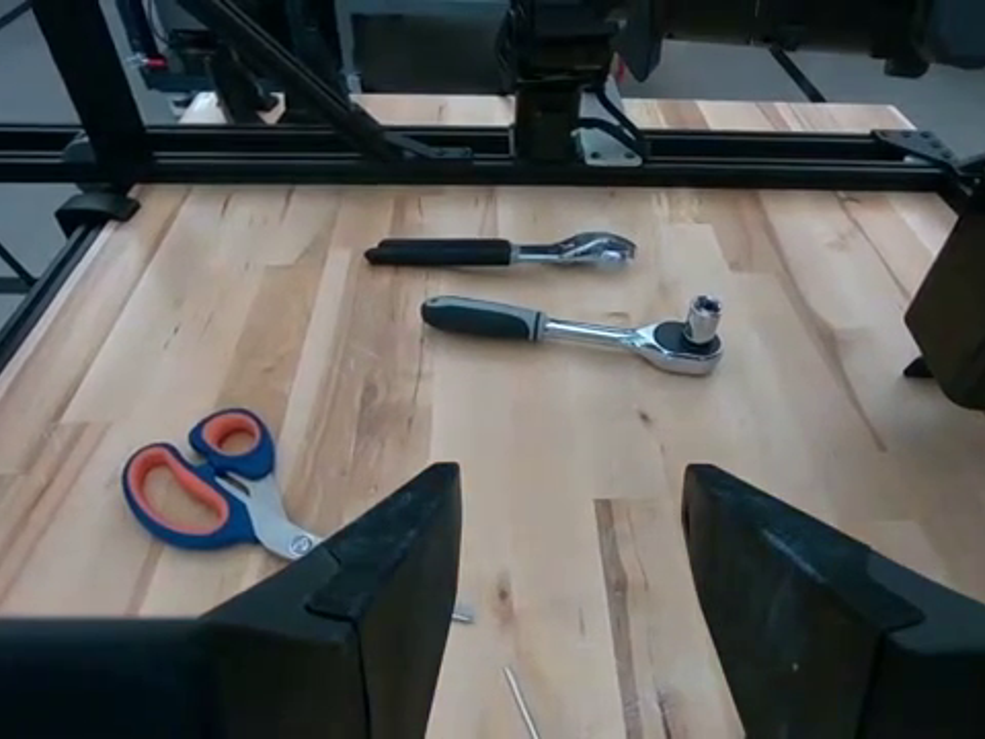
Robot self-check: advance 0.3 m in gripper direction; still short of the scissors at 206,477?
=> No.
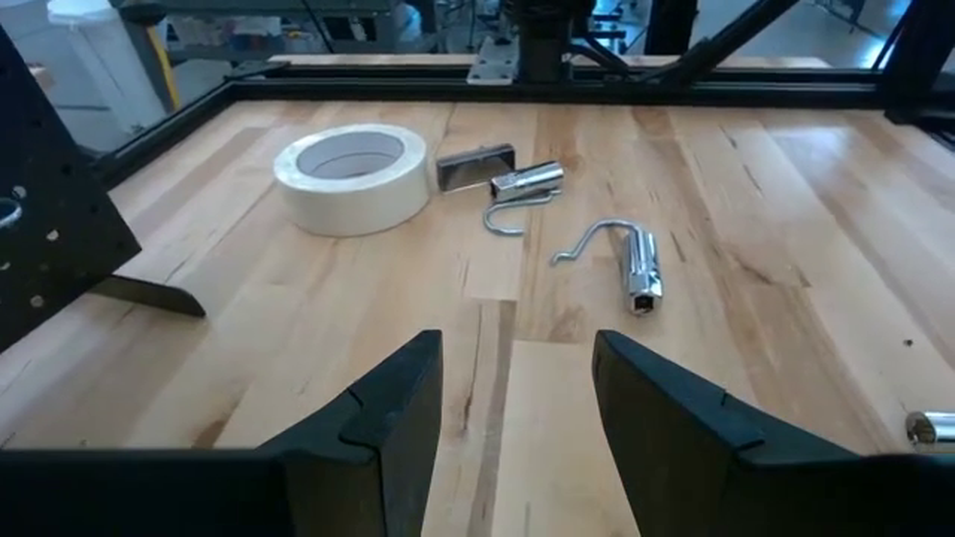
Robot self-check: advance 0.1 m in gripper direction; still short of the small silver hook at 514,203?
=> Yes.
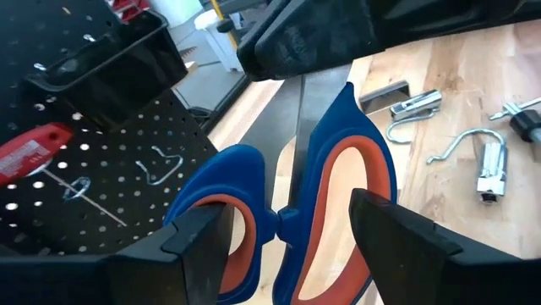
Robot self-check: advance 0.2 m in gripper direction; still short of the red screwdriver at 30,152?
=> No.
